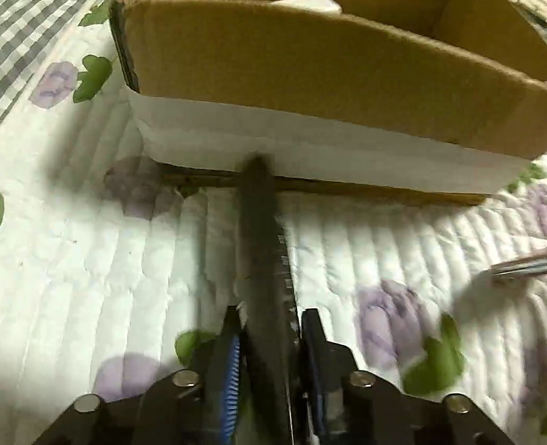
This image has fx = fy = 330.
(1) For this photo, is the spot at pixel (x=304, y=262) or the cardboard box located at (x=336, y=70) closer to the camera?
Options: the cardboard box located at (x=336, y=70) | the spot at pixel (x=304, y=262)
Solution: the cardboard box located at (x=336, y=70)
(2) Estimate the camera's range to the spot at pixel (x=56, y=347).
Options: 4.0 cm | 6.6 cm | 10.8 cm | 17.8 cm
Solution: 10.8 cm
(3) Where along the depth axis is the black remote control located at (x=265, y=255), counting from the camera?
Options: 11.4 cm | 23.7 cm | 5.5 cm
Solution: 11.4 cm
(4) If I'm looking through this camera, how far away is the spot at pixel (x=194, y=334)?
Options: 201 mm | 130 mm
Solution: 130 mm
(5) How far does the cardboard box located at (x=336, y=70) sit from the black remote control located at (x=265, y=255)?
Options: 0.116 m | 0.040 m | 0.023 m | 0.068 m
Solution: 0.068 m
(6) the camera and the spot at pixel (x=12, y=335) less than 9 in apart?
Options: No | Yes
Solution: Yes
